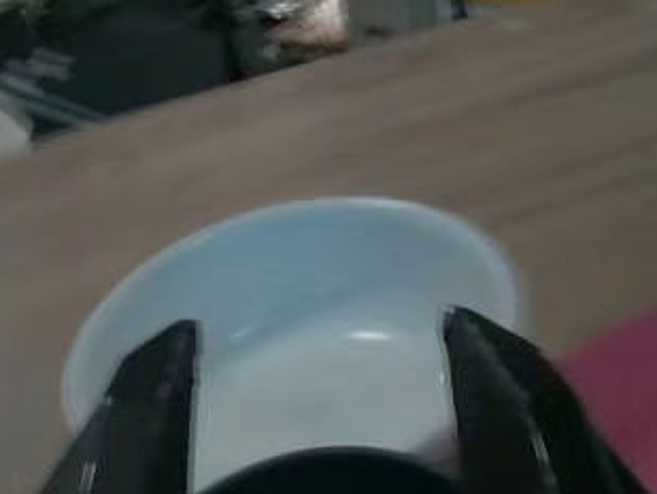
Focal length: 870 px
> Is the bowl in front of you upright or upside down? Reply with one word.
Upright
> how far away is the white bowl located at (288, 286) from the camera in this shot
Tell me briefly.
That's 336 mm.
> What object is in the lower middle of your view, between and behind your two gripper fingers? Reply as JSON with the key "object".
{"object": "bowl"}
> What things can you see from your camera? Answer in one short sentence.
I can see a pale bowl on a wooden surface, my dark gripper fingers, something pink at the right edge and blurry clutter in the background.
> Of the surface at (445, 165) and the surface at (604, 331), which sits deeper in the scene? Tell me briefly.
The surface at (445, 165).
